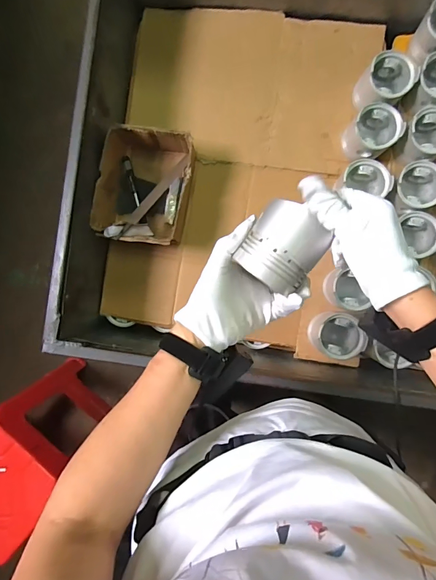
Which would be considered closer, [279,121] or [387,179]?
[387,179]

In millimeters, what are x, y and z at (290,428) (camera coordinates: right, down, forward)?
(79, 151, 391)

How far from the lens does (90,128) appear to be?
64.4cm

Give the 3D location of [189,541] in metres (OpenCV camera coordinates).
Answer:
(-0.023, 0.207, 0.297)

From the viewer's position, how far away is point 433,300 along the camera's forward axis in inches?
12.62

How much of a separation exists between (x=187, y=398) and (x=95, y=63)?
0.600m

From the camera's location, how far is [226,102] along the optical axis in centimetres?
75.5

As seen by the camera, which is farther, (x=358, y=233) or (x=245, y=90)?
(x=245, y=90)

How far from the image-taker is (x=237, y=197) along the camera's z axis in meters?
0.761

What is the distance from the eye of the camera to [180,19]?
75.6 centimetres

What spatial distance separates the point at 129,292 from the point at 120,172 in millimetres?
248

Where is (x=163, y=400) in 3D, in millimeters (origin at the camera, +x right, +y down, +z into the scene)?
(-54, 111, 360)

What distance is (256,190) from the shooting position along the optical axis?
756 mm

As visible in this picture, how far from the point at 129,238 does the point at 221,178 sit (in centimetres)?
23.3

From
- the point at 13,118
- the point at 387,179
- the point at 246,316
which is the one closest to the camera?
the point at 246,316

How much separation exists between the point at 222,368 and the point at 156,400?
0.302 feet

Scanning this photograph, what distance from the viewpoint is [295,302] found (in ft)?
1.315

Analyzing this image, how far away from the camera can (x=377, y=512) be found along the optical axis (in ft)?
0.925

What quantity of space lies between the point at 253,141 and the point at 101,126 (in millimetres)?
303

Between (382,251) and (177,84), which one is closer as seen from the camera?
(382,251)

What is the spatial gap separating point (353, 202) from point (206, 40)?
613 millimetres

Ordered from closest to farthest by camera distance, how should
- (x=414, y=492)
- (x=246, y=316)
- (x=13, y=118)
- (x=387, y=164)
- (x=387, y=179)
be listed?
(x=414, y=492)
(x=246, y=316)
(x=387, y=179)
(x=387, y=164)
(x=13, y=118)

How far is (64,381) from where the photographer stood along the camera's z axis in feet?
3.914
